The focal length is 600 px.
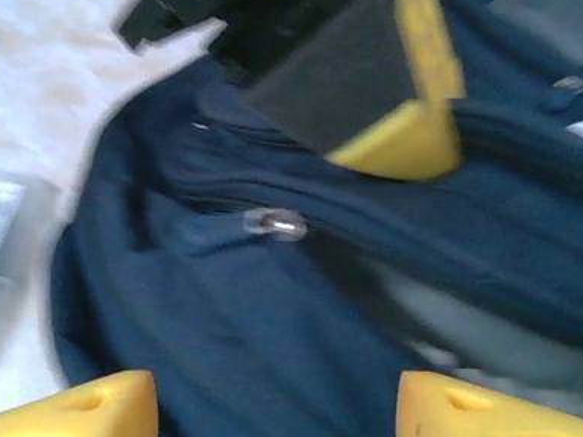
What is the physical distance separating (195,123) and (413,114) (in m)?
0.16

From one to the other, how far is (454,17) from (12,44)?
31.3 cm

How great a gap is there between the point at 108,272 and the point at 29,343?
0.350 ft

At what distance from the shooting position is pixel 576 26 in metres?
0.37

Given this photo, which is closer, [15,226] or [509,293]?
[509,293]

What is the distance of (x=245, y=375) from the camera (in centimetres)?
18.8

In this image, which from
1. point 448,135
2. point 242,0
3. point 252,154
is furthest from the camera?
point 252,154

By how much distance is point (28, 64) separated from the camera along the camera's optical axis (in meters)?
0.41

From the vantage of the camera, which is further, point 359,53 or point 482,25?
point 482,25

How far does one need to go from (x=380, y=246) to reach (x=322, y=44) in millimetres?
62

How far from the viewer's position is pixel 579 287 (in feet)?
0.55

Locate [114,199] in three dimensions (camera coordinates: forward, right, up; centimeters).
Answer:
(24.4, -7.3, 0.8)

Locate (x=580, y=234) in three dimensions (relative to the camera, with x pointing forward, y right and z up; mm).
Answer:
(171, 82, -4)

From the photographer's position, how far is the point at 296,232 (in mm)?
194

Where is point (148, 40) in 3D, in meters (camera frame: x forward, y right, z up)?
(0.161, -0.040, 0.049)

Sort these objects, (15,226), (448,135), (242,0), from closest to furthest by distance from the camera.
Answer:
(242,0) → (448,135) → (15,226)

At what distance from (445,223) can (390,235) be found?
0.02 metres

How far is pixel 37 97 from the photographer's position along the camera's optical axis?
1.301ft

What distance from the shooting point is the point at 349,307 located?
186mm

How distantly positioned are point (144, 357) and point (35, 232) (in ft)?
0.47

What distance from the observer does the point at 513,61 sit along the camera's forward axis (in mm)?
345

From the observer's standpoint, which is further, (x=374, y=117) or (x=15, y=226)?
(x=15, y=226)

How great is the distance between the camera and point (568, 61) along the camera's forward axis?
350 millimetres
